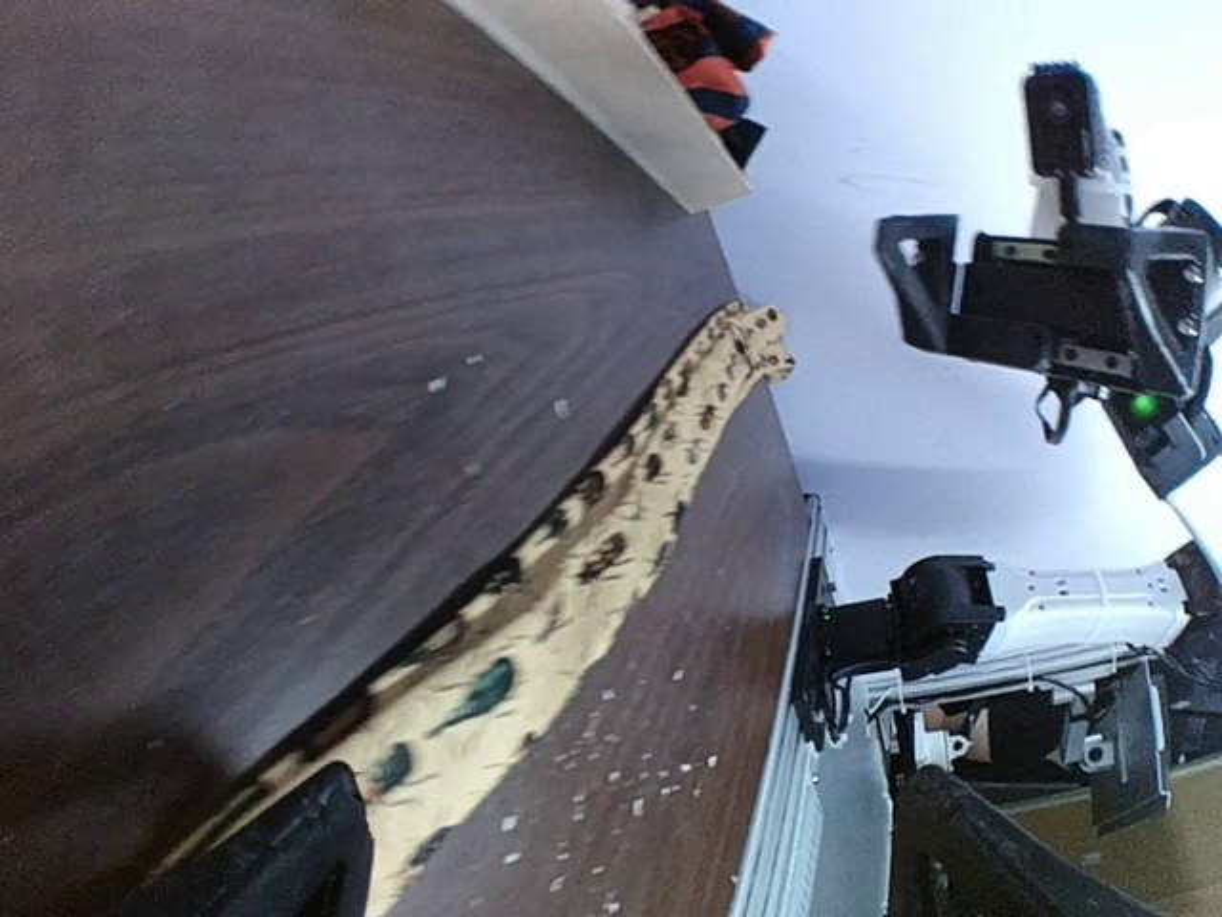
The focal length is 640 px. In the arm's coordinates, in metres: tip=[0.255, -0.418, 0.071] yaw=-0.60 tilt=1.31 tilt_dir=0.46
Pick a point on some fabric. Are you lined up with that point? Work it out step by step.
Fabric: at (451, 717)
Where the gripper would land if lowered vertically: (398, 803)
Offset right in the picture ≈ 0.011 m
Offset up in the picture ≈ 0.022 m
Picture right, in the arm's axes = (cos(yaw), sin(yaw)) = (cos(-0.60), sin(-0.60)) = (0.825, -0.565)
Picture up, in the arm's axes = (-sin(yaw), cos(yaw)) = (0.565, 0.825)
Move = offset right × picture right + offset up × picture up = 0.011 × (0.825, -0.565) + 0.022 × (0.565, 0.825) = (0.022, 0.012) m
Goal = tip + move = (0.255, -0.418) + (0.022, 0.012) = (0.277, -0.406) m
Distance to move = √(0.022² + 0.012²) = 0.025 m
Lined up (within 0.02 m)? 0.025 ≥ 0.02, so no
